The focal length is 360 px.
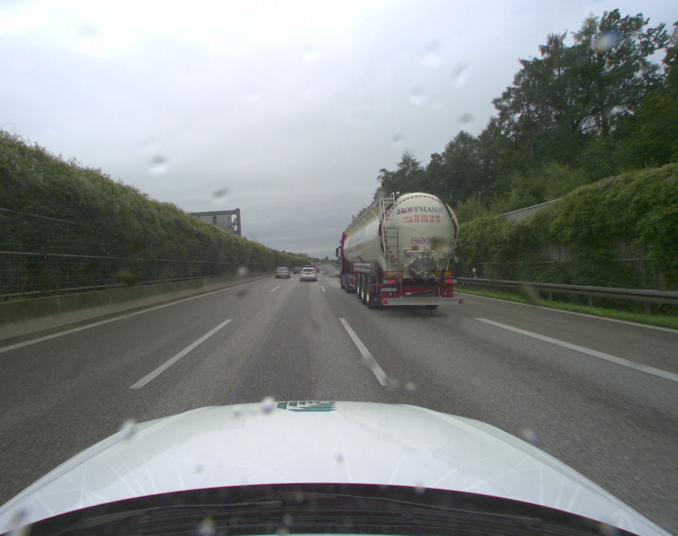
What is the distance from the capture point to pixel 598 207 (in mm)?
14087

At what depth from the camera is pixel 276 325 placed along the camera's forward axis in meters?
9.33

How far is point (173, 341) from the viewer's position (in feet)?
23.6

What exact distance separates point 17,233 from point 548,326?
532 inches

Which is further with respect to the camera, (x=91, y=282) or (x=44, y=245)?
(x=91, y=282)

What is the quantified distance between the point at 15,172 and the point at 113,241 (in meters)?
4.62

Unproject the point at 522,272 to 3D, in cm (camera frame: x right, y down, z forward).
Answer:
(969, 22, 2057)

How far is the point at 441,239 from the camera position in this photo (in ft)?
32.8

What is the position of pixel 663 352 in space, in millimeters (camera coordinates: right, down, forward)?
(5435, 1415, 6746)

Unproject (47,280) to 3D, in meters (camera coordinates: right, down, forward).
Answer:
(-7.93, 0.35, 8.93)

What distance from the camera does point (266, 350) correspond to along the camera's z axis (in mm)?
6484

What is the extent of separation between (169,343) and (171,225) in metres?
12.0

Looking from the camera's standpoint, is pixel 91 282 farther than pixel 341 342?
Yes

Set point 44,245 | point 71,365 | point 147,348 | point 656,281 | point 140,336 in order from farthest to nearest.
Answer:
point 656,281
point 44,245
point 140,336
point 147,348
point 71,365

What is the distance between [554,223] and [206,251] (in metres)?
19.6

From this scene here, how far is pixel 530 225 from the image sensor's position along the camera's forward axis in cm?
1807

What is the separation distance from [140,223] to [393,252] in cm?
1066

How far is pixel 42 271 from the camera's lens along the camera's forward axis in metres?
8.80

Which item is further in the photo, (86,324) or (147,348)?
(86,324)

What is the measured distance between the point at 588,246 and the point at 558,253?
2.22 m

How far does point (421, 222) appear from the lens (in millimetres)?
9954

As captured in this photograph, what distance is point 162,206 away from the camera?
17038 millimetres

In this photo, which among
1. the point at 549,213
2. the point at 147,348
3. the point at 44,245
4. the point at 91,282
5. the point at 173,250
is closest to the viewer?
the point at 147,348
